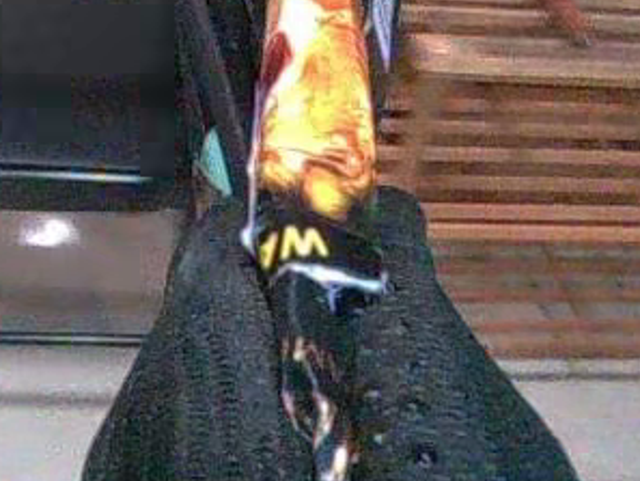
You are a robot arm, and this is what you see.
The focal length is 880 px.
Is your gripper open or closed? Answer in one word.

Closed

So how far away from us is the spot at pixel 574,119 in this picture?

990 mm

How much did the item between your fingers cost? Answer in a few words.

Can't tell from the photo.

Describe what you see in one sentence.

Two dark, textured gripper fingers hold a shiny black item with an orange and yellow pattern, with wooden slats on the right and a dark, glossy surface on the left.

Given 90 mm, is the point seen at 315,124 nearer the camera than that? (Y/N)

Y

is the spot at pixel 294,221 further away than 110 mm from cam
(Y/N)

N

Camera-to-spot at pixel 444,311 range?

74 mm

